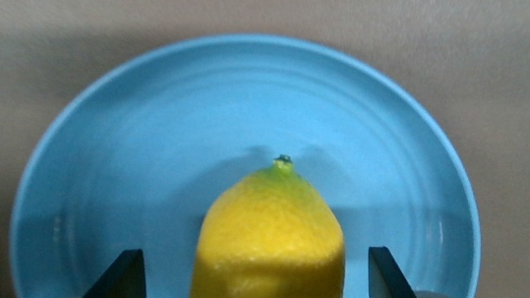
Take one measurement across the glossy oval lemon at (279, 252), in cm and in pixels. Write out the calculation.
Actual size ≈ 5.7 cm
Opposite edges: (196, 252), (344, 252)
Size in the image = 344 - 196 = 148 px
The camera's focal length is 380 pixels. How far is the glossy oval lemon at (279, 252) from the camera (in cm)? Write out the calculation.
Distance = focal length * actual size / size in the image = 380 * 5.7 / 148 = 14.6 cm
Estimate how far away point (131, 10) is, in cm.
16.9
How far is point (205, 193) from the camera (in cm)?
18.3
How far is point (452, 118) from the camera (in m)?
0.181
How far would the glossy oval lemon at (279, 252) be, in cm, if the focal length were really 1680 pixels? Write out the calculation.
Distance = focal length * actual size / size in the image = 1680 * 5.7 / 148 = 64.7 cm
